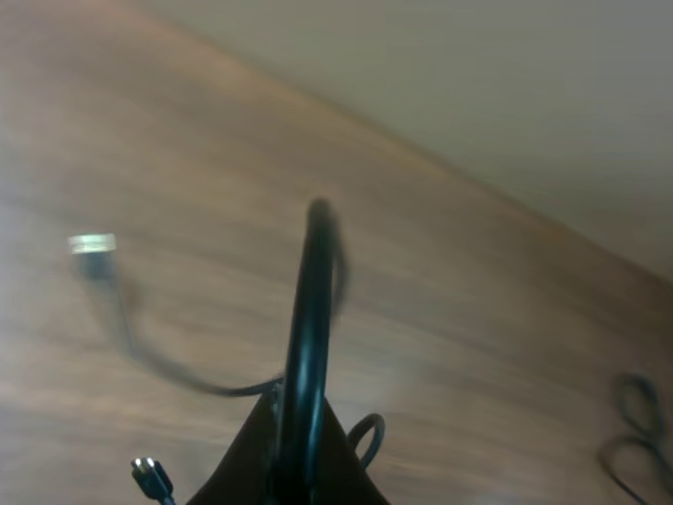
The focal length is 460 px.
Measured from the camera, the surface at (x=175, y=119) is 43.2cm away.
Comparing the surface at (x=661, y=393) with the plug at (x=94, y=246), the nearer to the camera is the plug at (x=94, y=246).
The distance separating the plug at (x=94, y=246) and the surface at (x=121, y=396) is roughly 12.4cm.
A string stretched from the surface at (x=175, y=227) to the surface at (x=661, y=393) would measure 77.9cm.
Comparing the surface at (x=459, y=326) with the surface at (x=121, y=396), the nearer to the camera is the surface at (x=121, y=396).
Of the surface at (x=269, y=282) and the surface at (x=63, y=171), the shallower in depth is the surface at (x=63, y=171).
The vector from the surface at (x=63, y=171) to the surface at (x=459, y=326) has a length of 45.1cm.
